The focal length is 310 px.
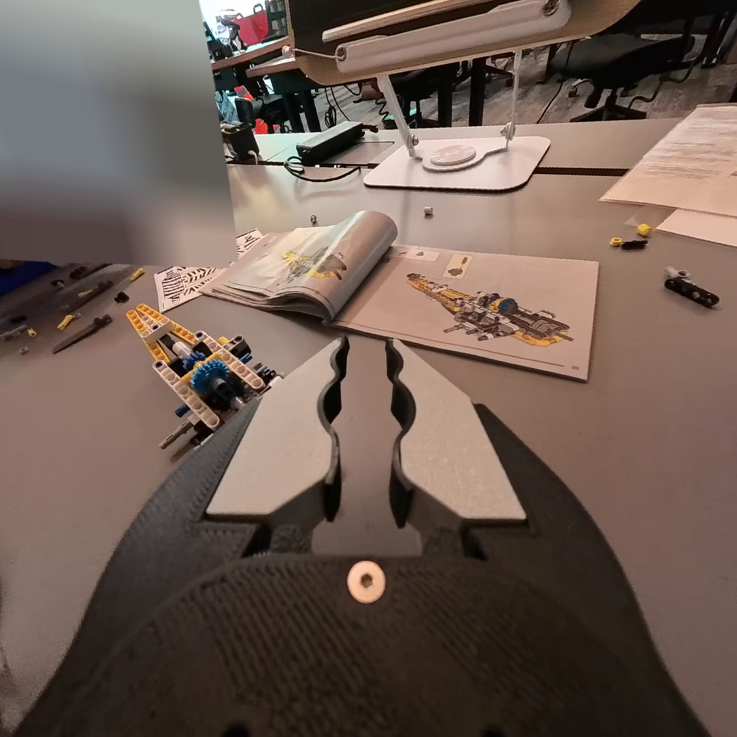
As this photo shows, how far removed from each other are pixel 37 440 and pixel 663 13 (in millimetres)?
2064

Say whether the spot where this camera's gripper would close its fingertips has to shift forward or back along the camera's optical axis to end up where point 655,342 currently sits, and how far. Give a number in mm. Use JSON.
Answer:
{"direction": "forward", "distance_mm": 45}

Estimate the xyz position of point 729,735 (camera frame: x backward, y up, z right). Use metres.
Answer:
(-0.101, -0.120, 0.118)

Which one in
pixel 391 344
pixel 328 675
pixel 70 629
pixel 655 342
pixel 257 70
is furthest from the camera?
pixel 257 70

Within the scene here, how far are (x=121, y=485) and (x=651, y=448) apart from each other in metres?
0.32

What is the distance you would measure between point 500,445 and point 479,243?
27.6 cm

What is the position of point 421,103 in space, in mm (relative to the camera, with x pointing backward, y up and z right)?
(-3102, 2659, 530)

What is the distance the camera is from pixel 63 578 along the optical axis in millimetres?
175

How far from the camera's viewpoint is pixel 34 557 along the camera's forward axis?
186 millimetres

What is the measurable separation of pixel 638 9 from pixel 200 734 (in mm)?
2006

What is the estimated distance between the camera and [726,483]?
144mm

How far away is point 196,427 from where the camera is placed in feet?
0.64

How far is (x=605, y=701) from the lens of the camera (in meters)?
0.04

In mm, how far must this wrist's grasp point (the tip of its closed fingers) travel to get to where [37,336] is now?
430

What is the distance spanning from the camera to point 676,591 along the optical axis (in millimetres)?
124

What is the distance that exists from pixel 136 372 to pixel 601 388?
1.185 feet

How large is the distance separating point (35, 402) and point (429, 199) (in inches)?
18.09

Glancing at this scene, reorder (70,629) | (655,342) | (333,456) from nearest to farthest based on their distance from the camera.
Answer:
(333,456) < (70,629) < (655,342)

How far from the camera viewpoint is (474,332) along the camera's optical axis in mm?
230

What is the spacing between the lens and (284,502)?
66 millimetres

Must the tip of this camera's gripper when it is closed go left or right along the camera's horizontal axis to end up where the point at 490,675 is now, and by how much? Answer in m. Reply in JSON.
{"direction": "right", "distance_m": 0.016}

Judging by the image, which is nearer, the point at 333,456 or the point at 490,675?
the point at 490,675

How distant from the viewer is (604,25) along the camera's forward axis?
0.25 metres

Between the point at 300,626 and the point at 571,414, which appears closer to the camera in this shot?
the point at 300,626

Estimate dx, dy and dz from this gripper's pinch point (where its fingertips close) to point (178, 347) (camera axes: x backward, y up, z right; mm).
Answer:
(-36, -1, -116)

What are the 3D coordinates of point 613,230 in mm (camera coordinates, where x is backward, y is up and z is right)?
(-278, 124, 220)

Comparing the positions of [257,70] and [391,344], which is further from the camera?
[257,70]
